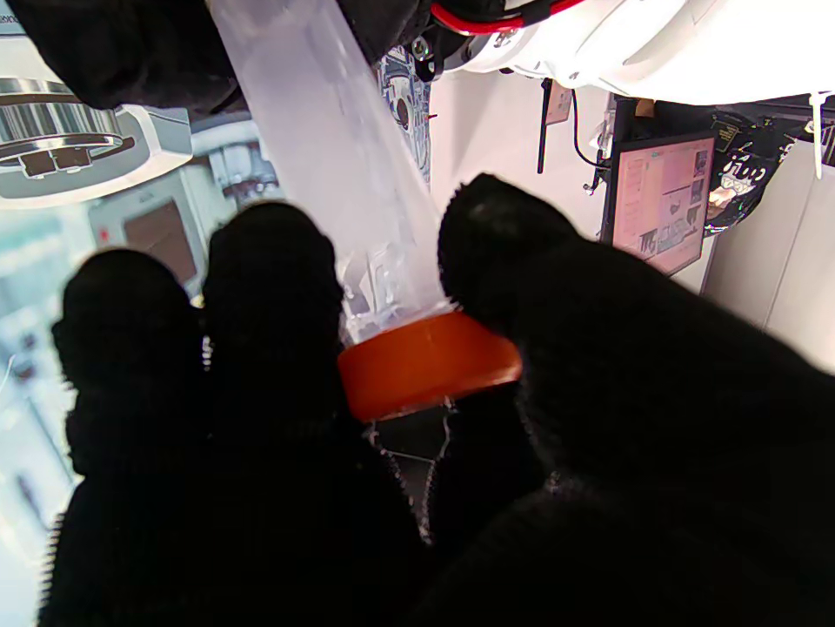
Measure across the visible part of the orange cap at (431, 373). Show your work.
Physical span ~ 1.6 cm
Edges: (415, 321), (441, 403)
Span in pixels = sqrt((441 - 415)**2 + (403 - 321)**2) = 86 px
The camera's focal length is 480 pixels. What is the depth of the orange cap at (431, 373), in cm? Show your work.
Distance from the camera = focal length * physical span / span in pixels = 480 * 1.6 / 86 = 8.9 cm
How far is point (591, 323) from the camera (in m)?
0.061
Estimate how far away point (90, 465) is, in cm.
8.5
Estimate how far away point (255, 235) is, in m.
0.091
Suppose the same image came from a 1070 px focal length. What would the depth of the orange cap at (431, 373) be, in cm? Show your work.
Distance from the camera = focal length * physical span / span in pixels = 1070 * 1.6 / 86 = 19.9 cm
